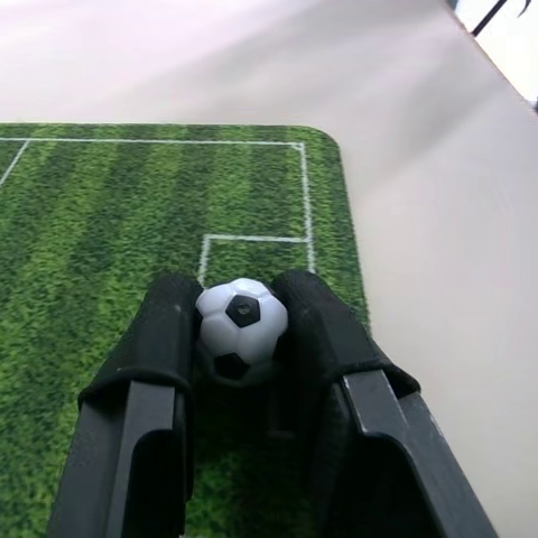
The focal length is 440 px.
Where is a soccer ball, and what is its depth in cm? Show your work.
Position in the image: (243, 324)
Edges: (240, 278), (243, 386)
Apparent size = √((243 - 240)² + (386 - 278)²) = 108 px
True size ≈ 2.1 cm
Distance = focal length · true size / apparent size = 440 · 2.1 / 108 = 8.6 cm
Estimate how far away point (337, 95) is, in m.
0.185
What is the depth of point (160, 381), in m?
0.063
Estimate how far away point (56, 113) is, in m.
0.194
